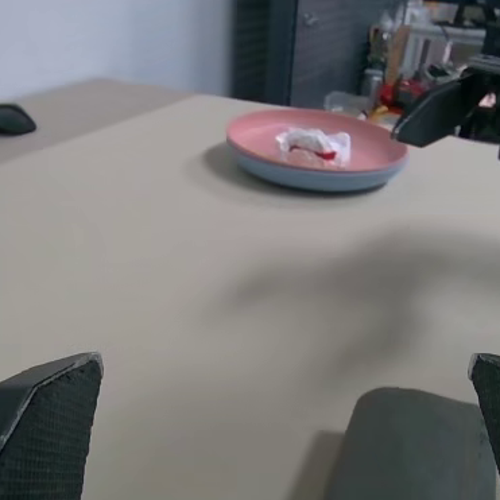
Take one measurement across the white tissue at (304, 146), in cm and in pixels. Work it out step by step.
True size ≈ 7.6 cm
Endpoints: (279, 144), (350, 150)
Size in the image = √((350 - 279)² + (150 - 144)²) = 71 px
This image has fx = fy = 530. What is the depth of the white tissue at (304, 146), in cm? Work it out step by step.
Depth = focal length × true size / size in the image = 530 × 7.6 / 71 = 56.7 cm
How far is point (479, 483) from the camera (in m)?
0.187
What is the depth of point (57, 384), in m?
0.082
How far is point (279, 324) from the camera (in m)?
0.321
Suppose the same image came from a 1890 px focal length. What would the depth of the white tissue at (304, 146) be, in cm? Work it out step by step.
Depth = focal length × true size / size in the image = 1890 × 7.6 / 71 = 202.3 cm
